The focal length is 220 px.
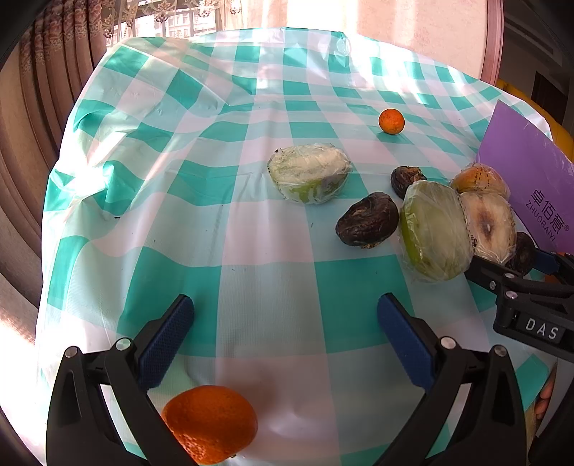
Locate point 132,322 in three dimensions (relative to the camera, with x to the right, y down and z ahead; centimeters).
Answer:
(-7.5, 4.2, 8.3)

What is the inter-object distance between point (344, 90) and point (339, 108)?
0.133 metres

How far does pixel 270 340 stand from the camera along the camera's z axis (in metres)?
0.103

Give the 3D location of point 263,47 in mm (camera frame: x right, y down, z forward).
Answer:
(-54, -447, 381)

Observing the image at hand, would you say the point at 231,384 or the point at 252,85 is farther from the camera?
the point at 252,85

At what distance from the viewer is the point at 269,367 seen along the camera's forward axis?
0.306ft

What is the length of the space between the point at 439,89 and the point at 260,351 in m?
0.690

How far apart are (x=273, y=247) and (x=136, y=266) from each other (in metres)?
0.085

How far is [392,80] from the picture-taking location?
41.3 cm

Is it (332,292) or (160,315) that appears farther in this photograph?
(332,292)

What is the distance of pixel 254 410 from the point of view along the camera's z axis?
0.078 meters

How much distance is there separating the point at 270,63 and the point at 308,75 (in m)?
0.092

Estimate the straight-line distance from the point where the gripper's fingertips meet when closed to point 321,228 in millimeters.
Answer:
51

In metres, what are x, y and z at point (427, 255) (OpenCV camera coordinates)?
(0.074, 0.010, 0.099)

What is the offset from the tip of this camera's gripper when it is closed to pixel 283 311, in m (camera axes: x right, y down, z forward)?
(-0.001, 0.006, -0.017)

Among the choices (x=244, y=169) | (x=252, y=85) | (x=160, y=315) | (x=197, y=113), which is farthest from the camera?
(x=252, y=85)

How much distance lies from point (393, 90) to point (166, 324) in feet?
1.985

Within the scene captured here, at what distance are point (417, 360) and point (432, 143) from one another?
1.057ft

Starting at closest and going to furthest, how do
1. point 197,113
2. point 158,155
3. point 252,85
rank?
1. point 158,155
2. point 197,113
3. point 252,85

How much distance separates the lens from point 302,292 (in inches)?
4.74

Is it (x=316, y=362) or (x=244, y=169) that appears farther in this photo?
(x=244, y=169)

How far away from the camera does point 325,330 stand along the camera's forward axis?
0.106m

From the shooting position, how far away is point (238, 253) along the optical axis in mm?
137

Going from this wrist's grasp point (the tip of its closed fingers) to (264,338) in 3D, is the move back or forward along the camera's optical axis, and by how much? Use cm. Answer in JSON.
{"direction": "back", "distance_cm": 2.7}

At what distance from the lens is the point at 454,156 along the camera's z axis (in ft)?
0.795

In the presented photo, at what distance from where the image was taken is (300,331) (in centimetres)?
10.6

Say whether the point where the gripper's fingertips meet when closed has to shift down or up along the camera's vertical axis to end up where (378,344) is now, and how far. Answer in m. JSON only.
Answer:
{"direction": "down", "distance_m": 0.022}
